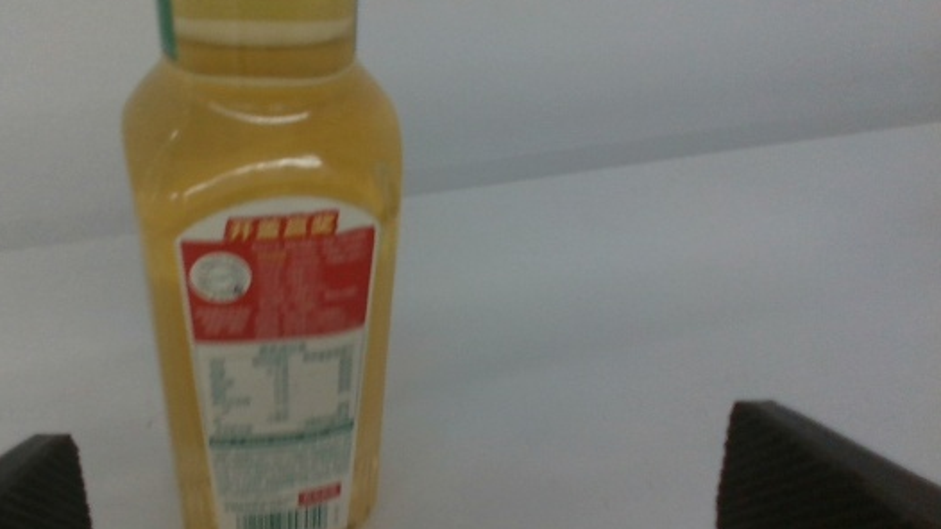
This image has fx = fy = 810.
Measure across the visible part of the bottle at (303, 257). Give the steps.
True size ≈ 5.6 cm
Edge pixels: (144, 257), (394, 257)
Apparent size = 394 - 144 = 250 px
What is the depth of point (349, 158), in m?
0.170
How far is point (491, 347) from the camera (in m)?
0.321
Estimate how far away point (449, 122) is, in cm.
44.4
